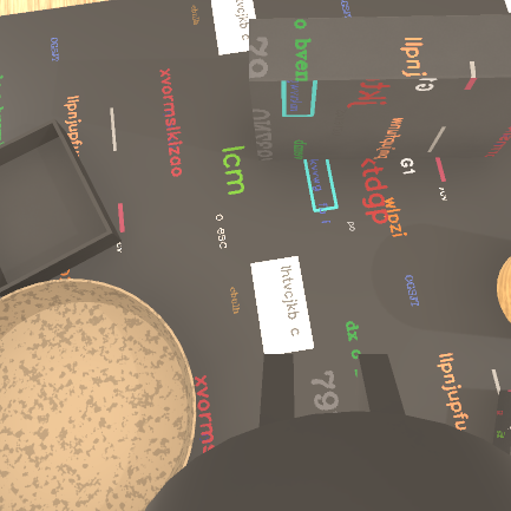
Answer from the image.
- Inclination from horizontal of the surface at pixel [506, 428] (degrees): 89 deg
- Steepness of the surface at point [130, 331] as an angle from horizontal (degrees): 0 deg
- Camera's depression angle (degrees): 76 deg
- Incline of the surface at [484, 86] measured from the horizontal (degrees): 90 deg
